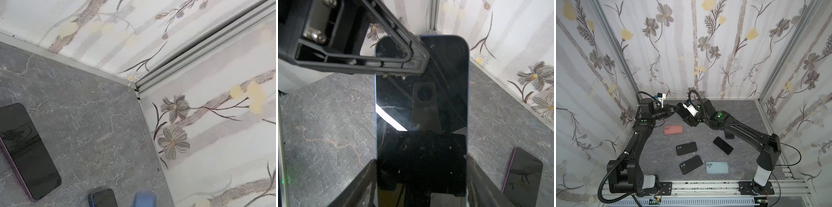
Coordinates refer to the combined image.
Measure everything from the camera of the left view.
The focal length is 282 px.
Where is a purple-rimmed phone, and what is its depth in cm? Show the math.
Position in the image: (24, 151)
Edge pixels: (1, 106), (47, 194)
Apparent size = √((47 - 1)² + (194 - 106)²) = 99 px
Physical size ≈ 14.6 cm
Distance = focal length · physical size / apparent size = 282 · 14.6 / 99 = 41.6 cm
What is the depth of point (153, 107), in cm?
96.6
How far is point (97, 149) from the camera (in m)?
0.614
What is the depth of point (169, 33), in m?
0.783
